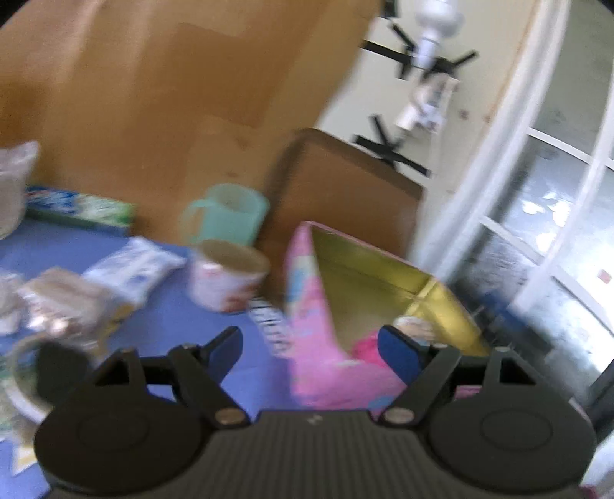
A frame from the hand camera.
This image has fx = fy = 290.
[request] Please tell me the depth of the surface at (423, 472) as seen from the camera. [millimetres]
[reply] approximately 41 mm
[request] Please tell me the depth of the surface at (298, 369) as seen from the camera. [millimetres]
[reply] approximately 238 mm
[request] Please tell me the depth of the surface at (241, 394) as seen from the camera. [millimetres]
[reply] approximately 213 mm
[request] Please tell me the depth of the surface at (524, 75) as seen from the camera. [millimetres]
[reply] approximately 464 mm
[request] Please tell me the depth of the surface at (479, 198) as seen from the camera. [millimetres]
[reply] approximately 613 mm
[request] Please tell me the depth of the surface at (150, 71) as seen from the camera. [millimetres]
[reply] approximately 271 mm
